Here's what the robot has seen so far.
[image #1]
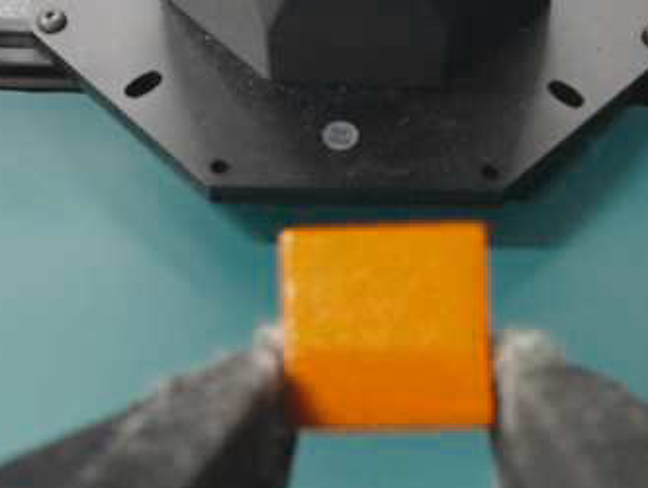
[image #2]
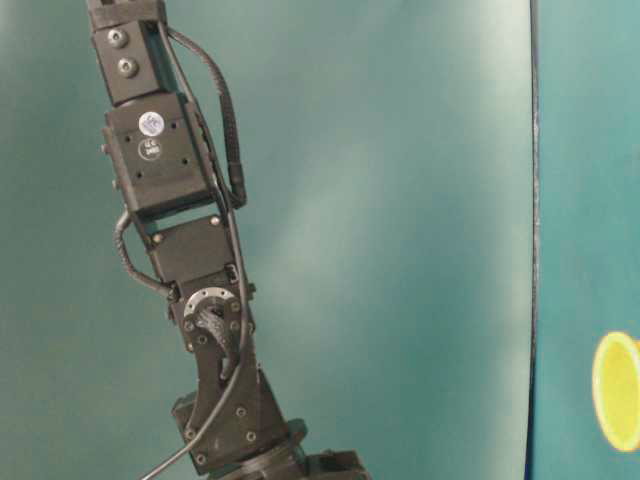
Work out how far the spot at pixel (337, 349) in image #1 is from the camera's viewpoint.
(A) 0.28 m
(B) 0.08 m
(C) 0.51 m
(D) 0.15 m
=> (D) 0.15 m
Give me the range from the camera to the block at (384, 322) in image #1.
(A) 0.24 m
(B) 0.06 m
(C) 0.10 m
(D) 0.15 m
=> (D) 0.15 m
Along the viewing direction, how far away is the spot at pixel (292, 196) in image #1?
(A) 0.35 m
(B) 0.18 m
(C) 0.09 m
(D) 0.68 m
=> (A) 0.35 m
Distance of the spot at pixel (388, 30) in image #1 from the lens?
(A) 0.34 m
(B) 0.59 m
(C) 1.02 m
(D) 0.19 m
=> (A) 0.34 m
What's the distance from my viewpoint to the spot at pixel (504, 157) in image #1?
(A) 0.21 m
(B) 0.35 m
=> (B) 0.35 m
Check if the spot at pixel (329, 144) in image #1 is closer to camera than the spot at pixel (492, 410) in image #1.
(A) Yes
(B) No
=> (B) No
